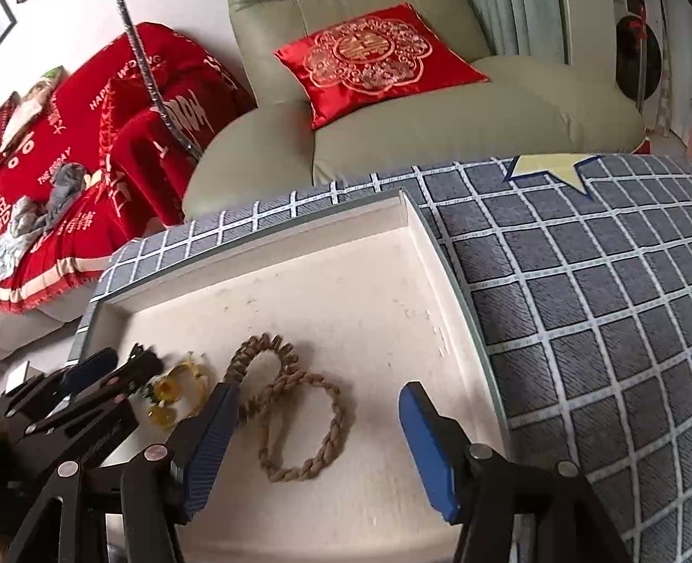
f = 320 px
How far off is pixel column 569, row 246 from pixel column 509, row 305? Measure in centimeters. Straight line: 7.6 cm.
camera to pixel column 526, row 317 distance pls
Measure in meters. Approximately 0.170 m.
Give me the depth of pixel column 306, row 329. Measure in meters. It's roughly 0.201 m from the lens.
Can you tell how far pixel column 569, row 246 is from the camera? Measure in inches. Its depth is about 7.5 in.
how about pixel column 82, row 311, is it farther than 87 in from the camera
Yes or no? no
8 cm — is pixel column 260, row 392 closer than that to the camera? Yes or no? no
